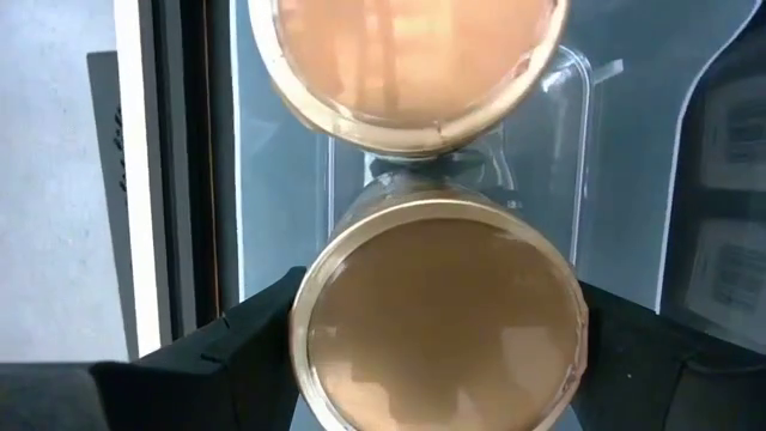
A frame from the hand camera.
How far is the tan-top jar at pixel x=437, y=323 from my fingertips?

Around 36mm, I'd say.

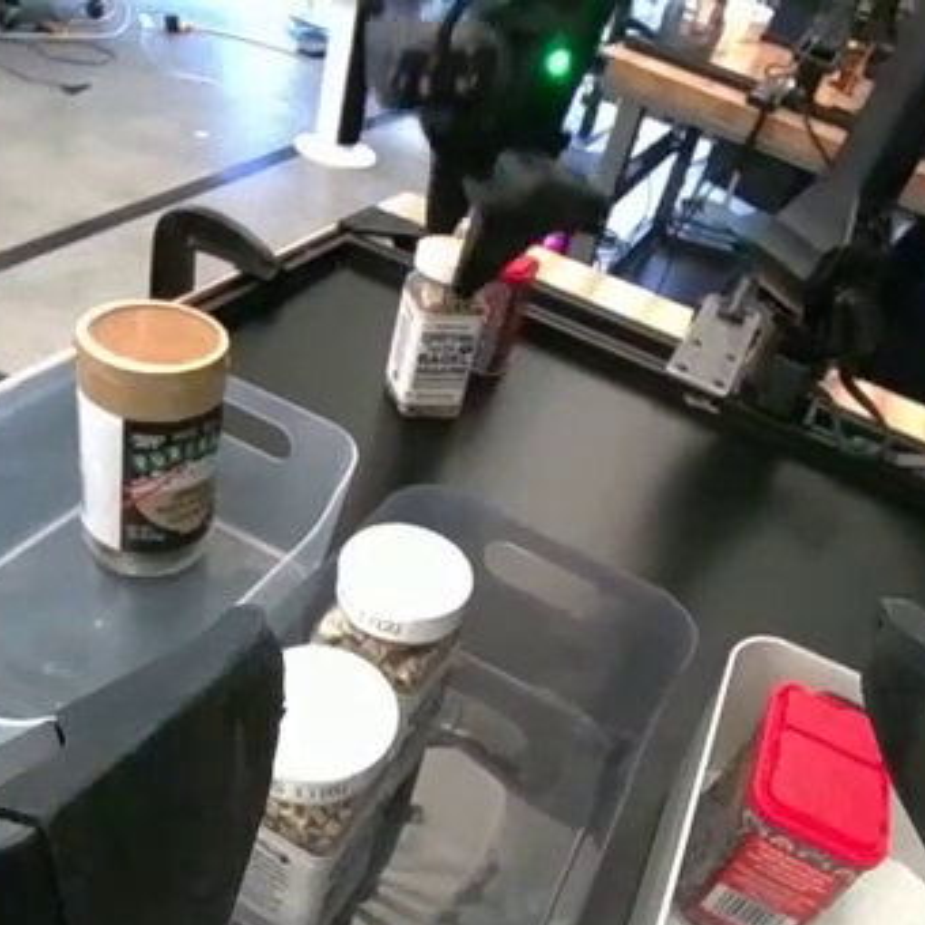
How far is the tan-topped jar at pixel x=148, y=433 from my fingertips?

Around 299mm, I'd say.

